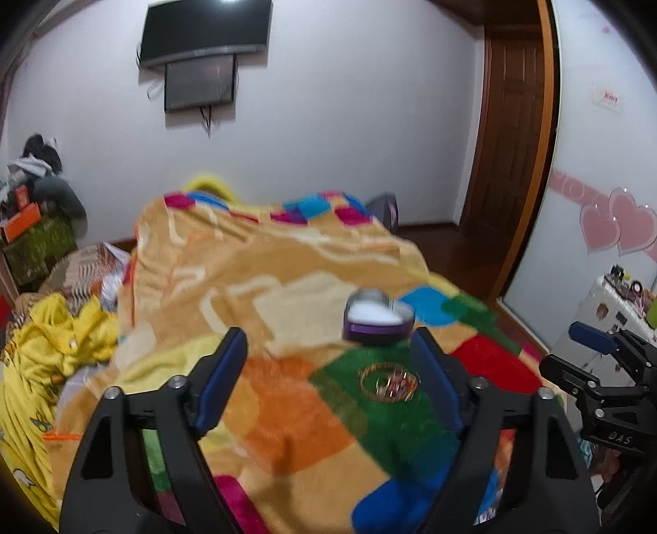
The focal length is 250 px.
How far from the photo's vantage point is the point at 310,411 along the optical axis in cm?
21.0

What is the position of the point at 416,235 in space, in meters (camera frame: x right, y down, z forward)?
(0.735, -0.249, 2.036)

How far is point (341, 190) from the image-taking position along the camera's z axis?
1.645 meters

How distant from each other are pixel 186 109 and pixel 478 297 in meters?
2.032

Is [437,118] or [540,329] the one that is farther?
[437,118]

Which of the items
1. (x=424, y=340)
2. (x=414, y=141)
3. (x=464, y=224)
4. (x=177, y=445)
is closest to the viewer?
(x=177, y=445)

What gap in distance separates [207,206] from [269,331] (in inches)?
19.39

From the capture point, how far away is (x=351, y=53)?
114.7 centimetres

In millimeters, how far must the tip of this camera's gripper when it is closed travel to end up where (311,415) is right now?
130

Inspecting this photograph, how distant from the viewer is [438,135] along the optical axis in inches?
65.56

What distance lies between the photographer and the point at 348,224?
82.4 cm

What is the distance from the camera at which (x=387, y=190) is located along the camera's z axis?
1.774 metres

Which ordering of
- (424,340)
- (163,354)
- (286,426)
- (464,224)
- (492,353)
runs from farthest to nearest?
1. (464,224)
2. (492,353)
3. (163,354)
4. (286,426)
5. (424,340)

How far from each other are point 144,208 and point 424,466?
879mm

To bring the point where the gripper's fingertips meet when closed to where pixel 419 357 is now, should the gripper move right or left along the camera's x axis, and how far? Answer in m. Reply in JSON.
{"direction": "right", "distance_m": 0.041}

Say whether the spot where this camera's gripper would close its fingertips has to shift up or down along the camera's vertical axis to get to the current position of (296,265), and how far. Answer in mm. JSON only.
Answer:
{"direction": "up", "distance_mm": 33}

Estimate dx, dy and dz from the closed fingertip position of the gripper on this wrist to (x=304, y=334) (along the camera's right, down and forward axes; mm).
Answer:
(-32, 59, 203)

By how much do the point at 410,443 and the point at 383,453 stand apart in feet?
0.097

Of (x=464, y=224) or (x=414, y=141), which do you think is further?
(x=464, y=224)

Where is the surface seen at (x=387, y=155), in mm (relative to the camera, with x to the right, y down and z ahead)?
(406, -760, 1620)

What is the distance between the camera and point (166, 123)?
103.0cm

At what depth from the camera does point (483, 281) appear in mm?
1515

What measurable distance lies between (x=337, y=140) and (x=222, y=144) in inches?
27.57

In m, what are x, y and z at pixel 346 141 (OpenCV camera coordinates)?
(0.111, -0.784, 1.474)

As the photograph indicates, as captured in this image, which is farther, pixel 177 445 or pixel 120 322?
pixel 120 322

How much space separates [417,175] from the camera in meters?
1.796

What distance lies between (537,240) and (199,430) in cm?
136.2
